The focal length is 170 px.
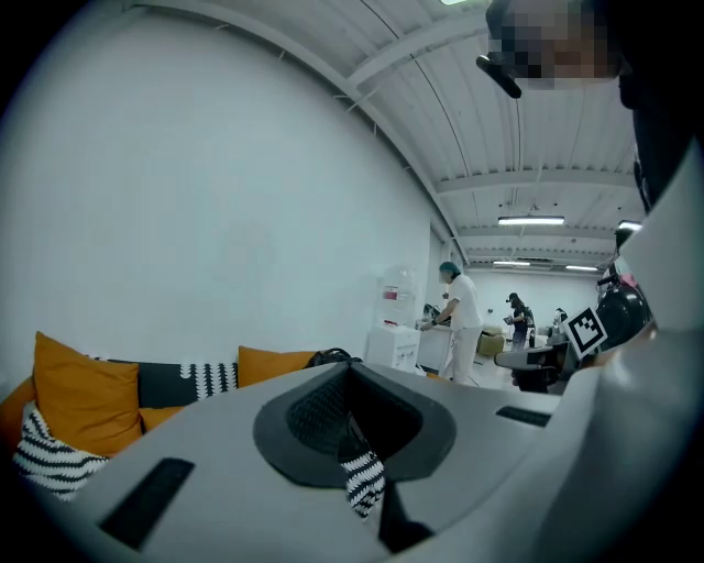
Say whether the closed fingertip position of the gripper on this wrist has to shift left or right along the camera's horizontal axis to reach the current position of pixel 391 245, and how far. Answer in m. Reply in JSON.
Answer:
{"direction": "right", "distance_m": 0.438}

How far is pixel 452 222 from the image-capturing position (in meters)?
2.951

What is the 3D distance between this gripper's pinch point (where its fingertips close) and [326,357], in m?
0.738

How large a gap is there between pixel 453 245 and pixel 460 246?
26.3 cm

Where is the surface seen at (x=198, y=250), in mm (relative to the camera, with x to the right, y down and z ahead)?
(-638, -137, 574)

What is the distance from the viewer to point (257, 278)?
2.546 feet

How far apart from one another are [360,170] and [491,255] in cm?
497.9

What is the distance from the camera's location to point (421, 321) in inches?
86.06

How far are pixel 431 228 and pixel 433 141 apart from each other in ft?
5.926

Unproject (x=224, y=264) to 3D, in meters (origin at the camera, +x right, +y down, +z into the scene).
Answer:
(-0.554, -0.079, 0.661)

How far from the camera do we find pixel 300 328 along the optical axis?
3.155 ft

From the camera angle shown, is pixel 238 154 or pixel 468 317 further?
pixel 468 317

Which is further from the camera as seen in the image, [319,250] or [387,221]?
[387,221]

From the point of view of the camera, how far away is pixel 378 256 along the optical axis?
1478 millimetres

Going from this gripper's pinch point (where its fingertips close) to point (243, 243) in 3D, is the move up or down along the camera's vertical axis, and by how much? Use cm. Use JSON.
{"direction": "up", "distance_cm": 23.7}

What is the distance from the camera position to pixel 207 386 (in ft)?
1.698

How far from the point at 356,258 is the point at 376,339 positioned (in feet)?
2.139

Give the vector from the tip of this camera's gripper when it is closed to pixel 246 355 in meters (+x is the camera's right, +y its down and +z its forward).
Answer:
(-0.454, 0.280, 0.538)

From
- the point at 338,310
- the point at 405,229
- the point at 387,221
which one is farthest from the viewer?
the point at 405,229

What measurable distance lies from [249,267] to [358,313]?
868mm

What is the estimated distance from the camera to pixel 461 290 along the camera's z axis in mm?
1657

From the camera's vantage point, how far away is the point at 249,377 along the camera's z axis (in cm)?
60.7

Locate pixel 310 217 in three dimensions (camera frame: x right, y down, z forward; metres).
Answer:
(-0.219, -0.397, 0.972)

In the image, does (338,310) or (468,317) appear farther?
(468,317)

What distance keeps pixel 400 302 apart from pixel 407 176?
1.716 metres

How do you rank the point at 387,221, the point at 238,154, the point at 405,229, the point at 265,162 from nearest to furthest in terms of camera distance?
the point at 238,154 < the point at 265,162 < the point at 387,221 < the point at 405,229

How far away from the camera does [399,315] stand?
1.215 m
